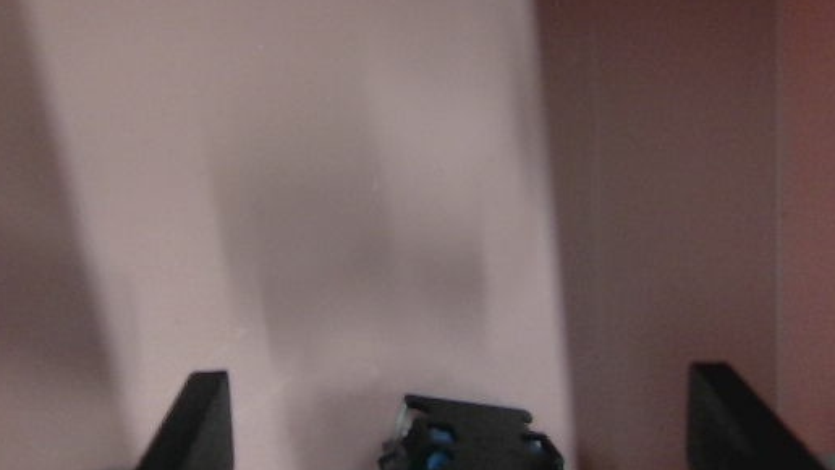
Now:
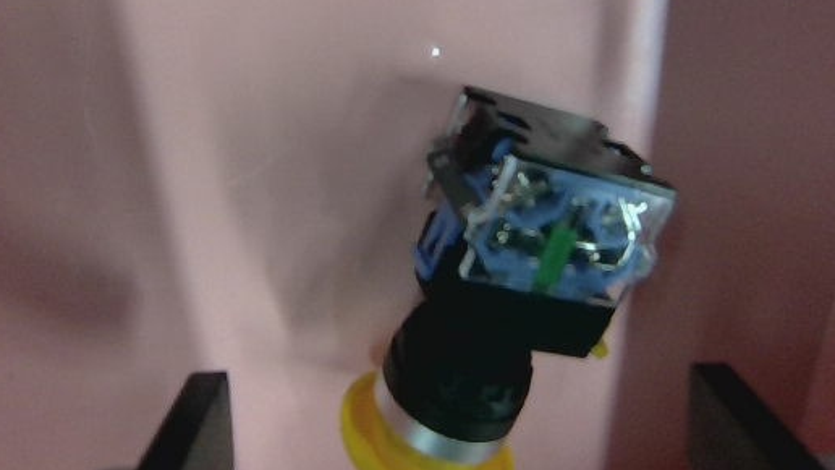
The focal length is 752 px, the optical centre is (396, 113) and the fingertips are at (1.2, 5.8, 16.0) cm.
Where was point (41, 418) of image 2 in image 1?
out of view
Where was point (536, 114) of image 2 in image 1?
[465, 417]
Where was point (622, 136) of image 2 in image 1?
[543, 423]
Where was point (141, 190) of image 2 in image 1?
out of view
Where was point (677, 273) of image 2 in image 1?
out of view
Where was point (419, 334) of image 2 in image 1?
out of view
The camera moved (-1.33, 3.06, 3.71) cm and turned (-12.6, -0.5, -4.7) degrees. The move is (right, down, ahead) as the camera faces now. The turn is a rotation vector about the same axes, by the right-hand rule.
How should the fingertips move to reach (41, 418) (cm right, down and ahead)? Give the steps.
Match in image 1: out of view, so can't triangulate
Estimated depth: about 16.3 cm
Right of the camera = (x - centre x) * depth / focal length = (41 - 396) * 16.3 / 752 = -7.7 cm
Down from the camera = (y - centre y) * depth / focal length = (418 - 113) * 16.3 / 752 = 6.6 cm
Offset = (right, down, depth) - fingertips = (-7.7, 6.6, 16.3) - (1.2, 5.8, 16.0) = (-8.9, 0.8, 0.3) cm
Is that point where the fingertips would close? no
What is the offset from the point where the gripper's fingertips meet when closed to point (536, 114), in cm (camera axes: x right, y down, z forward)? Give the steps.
Match in image 1: (465, 417)
Lens distortion: small
Without the rotation = (465, 417) rotated by (12.6, 0.5, 4.7) degrees = (450, 242)
Shift in y = 242 - 114 = 128 px
Pixels from centre = 242 - 113 = 129 px
Depth = (focal length * move down - pixels from centre * move ahead) / shift = (752 * 3.06 - 129 * 3.71) / 128 = (2301.12 - 478.59) / 128 = 1822.53 / 128 = 14.2 cm
Right of the camera = (x - centre x) * depth / focal length = (536 - 396) * 14.2 / 752 = 2.6 cm
Down from the camera = (y - centre y) * depth / focal length = (114 - 113) * 14.2 / 752 = 0.0 cm
Offset = (right, down, depth) - fingertips = (2.6, 0.0, 14.2) - (1.2, 5.8, 16.0) = (1.4, -5.8, -1.8) cm
Is that point where the fingertips would close? no
